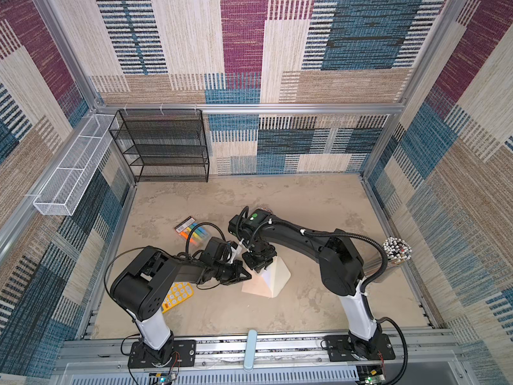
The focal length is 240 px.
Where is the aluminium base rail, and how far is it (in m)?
(306, 354), 0.748 m
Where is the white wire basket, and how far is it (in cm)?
(60, 195), 71.1 cm
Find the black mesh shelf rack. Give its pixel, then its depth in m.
(158, 145), 1.112 m
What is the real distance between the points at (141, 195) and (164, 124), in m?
0.365
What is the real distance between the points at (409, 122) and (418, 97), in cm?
8.7
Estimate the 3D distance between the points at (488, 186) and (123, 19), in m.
1.132
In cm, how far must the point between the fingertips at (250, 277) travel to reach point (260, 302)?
9.3
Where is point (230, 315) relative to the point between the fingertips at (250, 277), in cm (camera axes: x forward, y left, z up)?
-6.8, 6.9, -10.9
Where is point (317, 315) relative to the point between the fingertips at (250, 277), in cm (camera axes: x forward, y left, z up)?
-7.6, -22.4, -10.7
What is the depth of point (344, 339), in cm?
76.3
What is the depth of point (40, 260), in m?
0.691
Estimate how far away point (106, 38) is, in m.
0.770
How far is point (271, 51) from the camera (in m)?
0.811
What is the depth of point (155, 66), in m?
0.839
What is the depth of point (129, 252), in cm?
48.4
